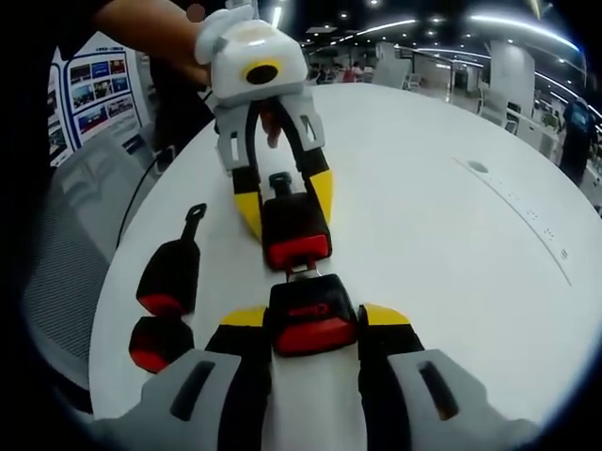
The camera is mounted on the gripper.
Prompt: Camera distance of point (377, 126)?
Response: 0.396 meters

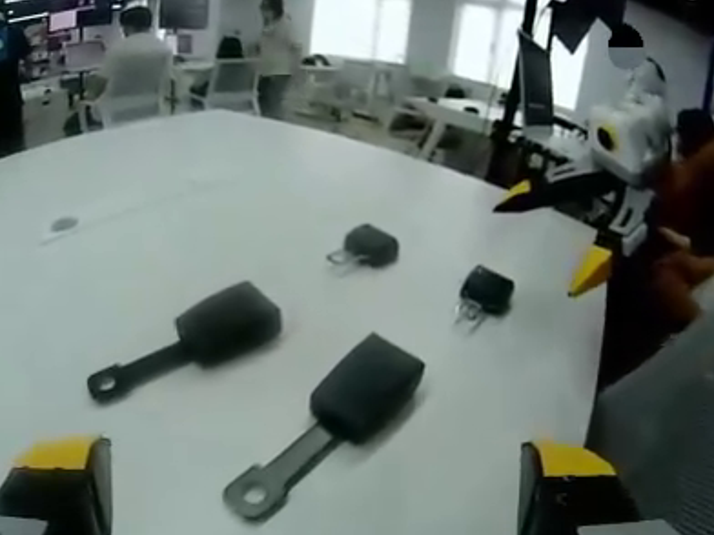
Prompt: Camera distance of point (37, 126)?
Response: 1.945 meters

